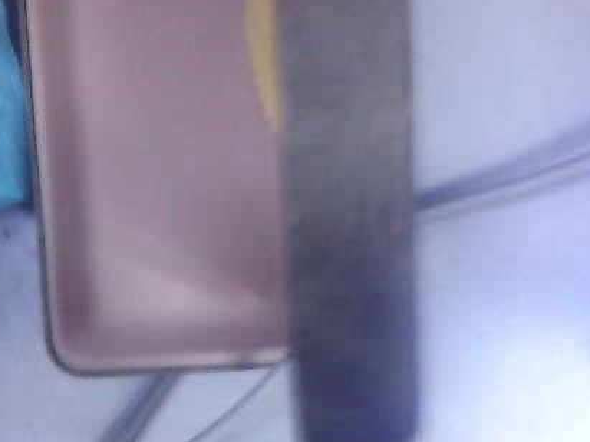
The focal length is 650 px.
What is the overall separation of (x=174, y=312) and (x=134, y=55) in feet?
0.21

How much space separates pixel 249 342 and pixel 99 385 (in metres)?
0.04

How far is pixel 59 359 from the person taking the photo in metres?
0.16

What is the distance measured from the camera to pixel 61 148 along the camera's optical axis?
0.532 ft

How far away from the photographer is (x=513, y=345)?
0.17 meters

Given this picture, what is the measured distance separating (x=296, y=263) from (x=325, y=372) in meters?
0.03

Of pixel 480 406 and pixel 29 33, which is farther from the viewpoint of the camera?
pixel 480 406

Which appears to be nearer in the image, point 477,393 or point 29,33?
point 29,33

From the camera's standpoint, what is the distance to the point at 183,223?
0.541ft

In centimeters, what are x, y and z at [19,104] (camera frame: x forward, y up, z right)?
(13.8, 2.5, -5.9)

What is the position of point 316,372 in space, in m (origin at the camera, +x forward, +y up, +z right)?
(0.168, -0.040, 0.006)

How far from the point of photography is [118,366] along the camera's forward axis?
0.17 meters

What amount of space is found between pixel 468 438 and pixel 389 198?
0.07 meters

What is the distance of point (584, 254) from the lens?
0.17 m

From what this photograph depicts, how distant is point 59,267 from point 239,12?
78 mm

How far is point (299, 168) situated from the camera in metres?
0.17

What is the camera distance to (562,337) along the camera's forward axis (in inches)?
6.78

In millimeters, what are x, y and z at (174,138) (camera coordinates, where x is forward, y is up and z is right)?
(164, 21, -30)

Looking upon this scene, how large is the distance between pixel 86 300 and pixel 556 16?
0.446 ft

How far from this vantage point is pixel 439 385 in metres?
0.17
